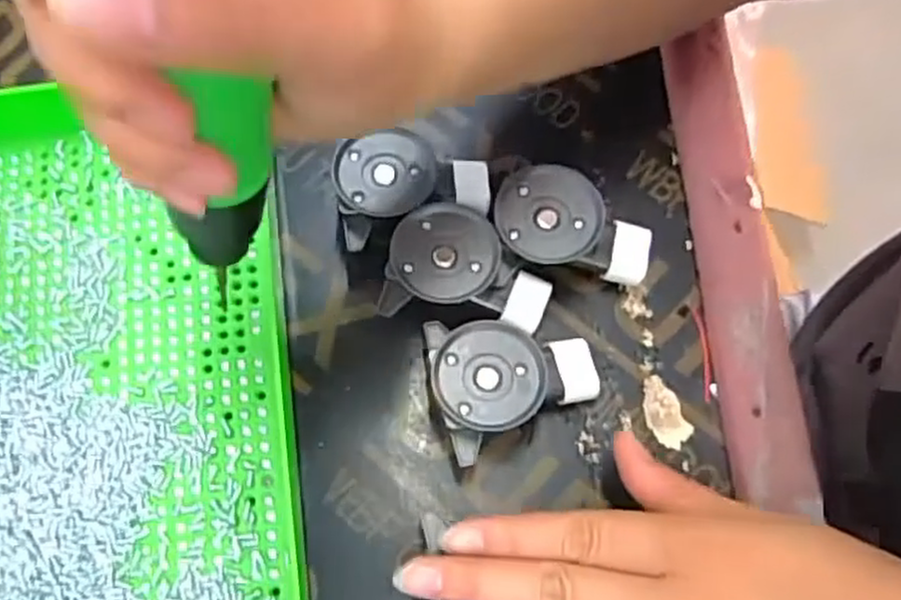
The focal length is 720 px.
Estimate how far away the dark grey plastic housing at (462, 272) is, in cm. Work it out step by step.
Endpoints: (382, 286), (552, 286)
Actual size ≈ 7.0 cm
Apparent size = 552 - 382 = 170 px
Distance from the camera = focal length · actual size / apparent size = 720 · 7.0 / 170 = 29.6 cm
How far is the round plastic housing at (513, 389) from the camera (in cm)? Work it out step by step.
Endpoints: (428, 391), (601, 391)
Actual size ≈ 6.8 cm
Apparent size = 601 - 428 = 173 px
Distance from the camera = focal length · actual size / apparent size = 720 · 6.8 / 173 = 28.3 cm
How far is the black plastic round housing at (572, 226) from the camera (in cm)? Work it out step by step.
Endpoints: (493, 201), (652, 240)
Actual size ≈ 6.8 cm
Apparent size = √((652 - 493)² + (240 - 201)²) = 164 px
Distance from the camera = focal length · actual size / apparent size = 720 · 6.8 / 164 = 29.9 cm
